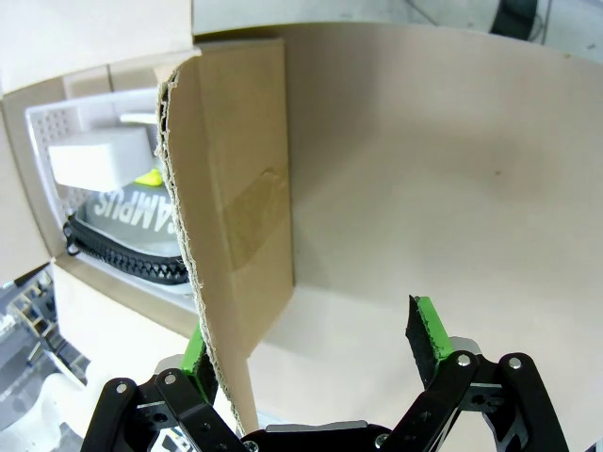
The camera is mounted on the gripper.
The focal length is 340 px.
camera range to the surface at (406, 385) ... 375 mm.
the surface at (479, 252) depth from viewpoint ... 256 mm.
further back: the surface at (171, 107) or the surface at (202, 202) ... The surface at (202, 202).
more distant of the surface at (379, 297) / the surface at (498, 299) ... The surface at (379, 297).
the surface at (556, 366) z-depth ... 268 mm.
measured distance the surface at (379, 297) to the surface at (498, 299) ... 115 mm.
